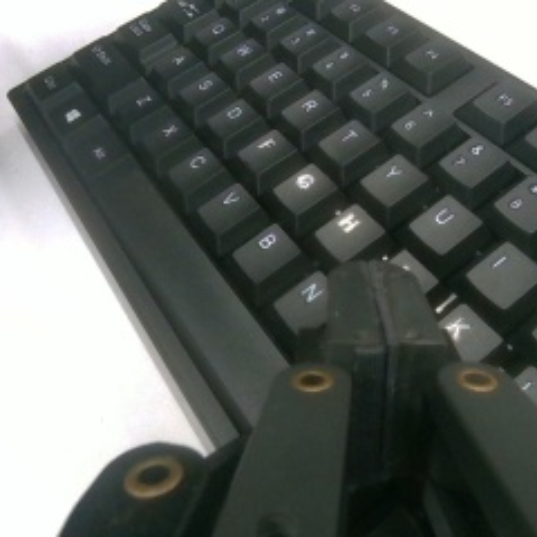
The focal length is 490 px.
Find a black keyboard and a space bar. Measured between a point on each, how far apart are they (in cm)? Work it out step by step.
Black keyboard: at (276, 139), depth ~ 14.1 cm
Space bar: at (236, 356), depth ~ 11.1 cm
Gap in the image plane ~ 5.8 cm
Depth gap = 14.1 - 11.1 = 3.0 cm
Straight-line distance = sqrt(gap in the image plane**2 + depth gap**2) = sqrt(5.8**2 + 3.0**2) = 6.5 cm
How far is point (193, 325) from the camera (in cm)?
11.7
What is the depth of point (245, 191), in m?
0.13
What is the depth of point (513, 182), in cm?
12.6
